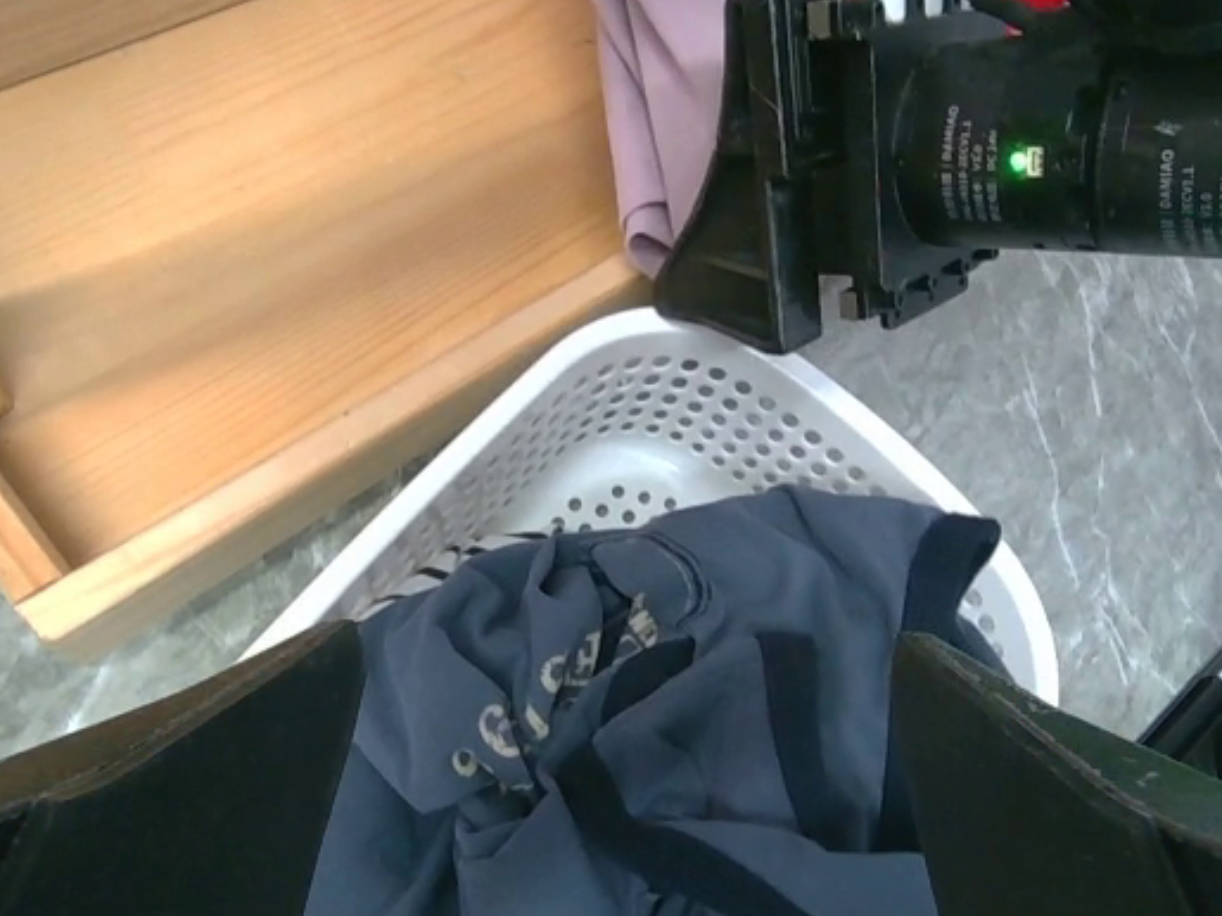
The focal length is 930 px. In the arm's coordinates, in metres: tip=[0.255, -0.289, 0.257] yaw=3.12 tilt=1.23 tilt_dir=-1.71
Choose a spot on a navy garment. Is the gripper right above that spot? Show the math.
Navy garment: at (620, 772)
Where the gripper would land: (498, 739)
Gap right in the picture ≈ 0.033 m
Gap up in the picture ≈ -0.009 m
Picture right, in the arm's axes = (cos(yaw), sin(yaw)) = (cos(3.12), sin(3.12)) = (-1.000, 0.022)
Picture up, in the arm's axes = (-sin(yaw), cos(yaw)) = (-0.022, -1.000)
Move = gap right × picture right + gap up × picture up = 0.033 × (-1.000, 0.022) + (-0.009) × (-0.022, -1.000) = (-0.033, 0.010) m
Target = tip + move = (0.255, -0.289) + (-0.033, 0.010) = (0.222, -0.279) m
Distance to move = √((-0.033)² + 0.010²) = 0.034 m
Lined up (within 0.02 m)? 0.034 ≥ 0.02, so no
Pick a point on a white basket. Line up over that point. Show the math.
White basket: at (646, 416)
Where the gripper would land: (498, 739)
Gap right in the picture ≈ 0.063 m
Gap up in the picture ≈ 0.145 m
Picture right, in the arm's axes = (cos(yaw), sin(yaw)) = (cos(3.12), sin(3.12)) = (-1.000, 0.022)
Picture up, in the arm's axes = (-sin(yaw), cos(yaw)) = (-0.022, -1.000)
Move = gap right × picture right + gap up × picture up = 0.063 × (-1.000, 0.022) + 0.145 × (-0.022, -1.000) = (-0.066, -0.144) m
Target = tip + move = (0.255, -0.289) + (-0.066, -0.144) = (0.189, -0.433) m
Distance to move = √((-0.066)² + (-0.144)²) = 0.158 m
Lined up before the move (within 0.02 m)? 0.158 ≥ 0.02, so no
